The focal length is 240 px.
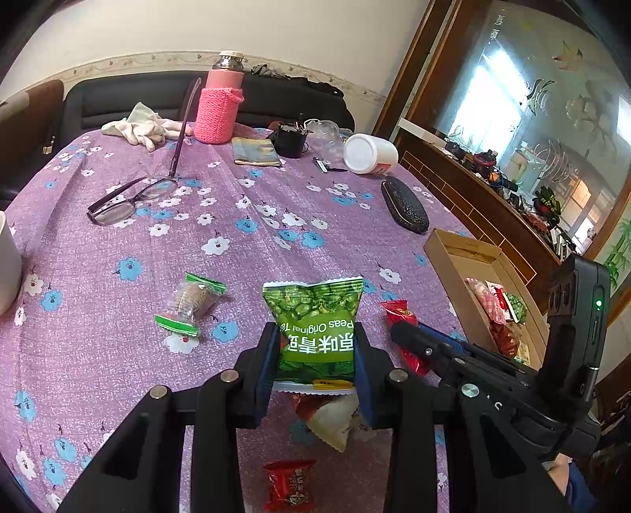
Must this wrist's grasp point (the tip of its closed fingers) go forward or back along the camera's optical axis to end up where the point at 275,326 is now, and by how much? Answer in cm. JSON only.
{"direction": "back", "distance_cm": 2.1}

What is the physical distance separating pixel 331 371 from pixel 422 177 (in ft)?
4.261

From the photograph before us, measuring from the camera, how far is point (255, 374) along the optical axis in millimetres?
78

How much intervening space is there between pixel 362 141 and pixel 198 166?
1.031ft

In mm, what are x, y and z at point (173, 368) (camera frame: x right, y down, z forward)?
(-93, 68, 131)

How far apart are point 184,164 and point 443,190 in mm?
1119

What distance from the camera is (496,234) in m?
0.804

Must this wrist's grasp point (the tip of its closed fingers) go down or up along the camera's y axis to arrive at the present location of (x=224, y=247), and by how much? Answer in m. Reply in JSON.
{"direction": "up", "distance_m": 0.052}

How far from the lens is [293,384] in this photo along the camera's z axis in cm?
10.0

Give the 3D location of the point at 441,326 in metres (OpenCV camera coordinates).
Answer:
(0.144, 0.068, 0.240)

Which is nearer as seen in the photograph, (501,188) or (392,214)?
(392,214)

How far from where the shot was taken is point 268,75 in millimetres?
1113

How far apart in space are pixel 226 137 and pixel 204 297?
1.207ft

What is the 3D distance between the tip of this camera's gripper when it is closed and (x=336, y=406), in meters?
0.054

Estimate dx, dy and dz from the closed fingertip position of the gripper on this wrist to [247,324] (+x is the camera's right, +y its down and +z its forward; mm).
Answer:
(-50, 10, 44)

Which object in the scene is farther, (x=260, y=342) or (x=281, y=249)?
(x=281, y=249)

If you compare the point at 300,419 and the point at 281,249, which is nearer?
the point at 300,419

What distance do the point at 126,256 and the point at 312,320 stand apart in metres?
0.184

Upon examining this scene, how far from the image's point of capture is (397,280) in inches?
10.54

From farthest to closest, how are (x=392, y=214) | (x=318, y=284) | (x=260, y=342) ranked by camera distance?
(x=392, y=214), (x=318, y=284), (x=260, y=342)

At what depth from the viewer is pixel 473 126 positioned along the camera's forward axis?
100.1cm

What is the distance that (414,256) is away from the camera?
322mm

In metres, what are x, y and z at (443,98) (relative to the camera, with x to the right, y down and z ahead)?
(0.817, -1.055, 1.098)

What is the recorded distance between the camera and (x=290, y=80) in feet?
3.838

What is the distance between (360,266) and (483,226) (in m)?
0.919

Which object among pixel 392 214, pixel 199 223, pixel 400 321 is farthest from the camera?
pixel 392 214

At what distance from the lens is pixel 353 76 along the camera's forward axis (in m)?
1.330
